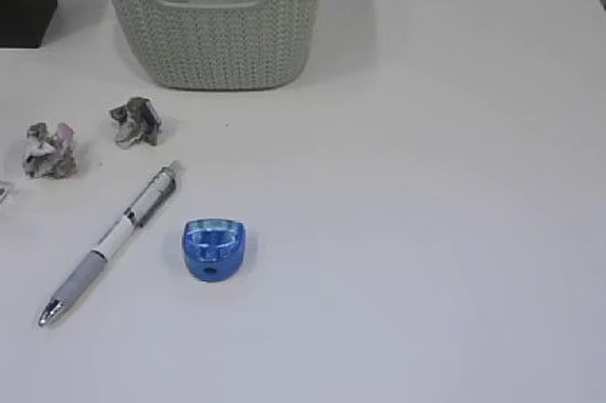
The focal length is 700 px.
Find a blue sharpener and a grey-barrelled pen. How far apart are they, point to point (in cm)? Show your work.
Blue sharpener: at (213, 240), depth ≈ 42.7 cm
Grey-barrelled pen: at (163, 183), depth ≈ 46.6 cm
Gap in the image plane ≈ 5.6 cm
Depth gap = 46.6 − 42.7 = 3.9 cm
Straight-line distance = √(gap in the image plane² + depth gap²) = √(5.6² + 3.9²) = 6.8 cm
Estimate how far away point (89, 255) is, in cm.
42.3
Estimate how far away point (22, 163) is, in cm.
48.7
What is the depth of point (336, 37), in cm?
58.9
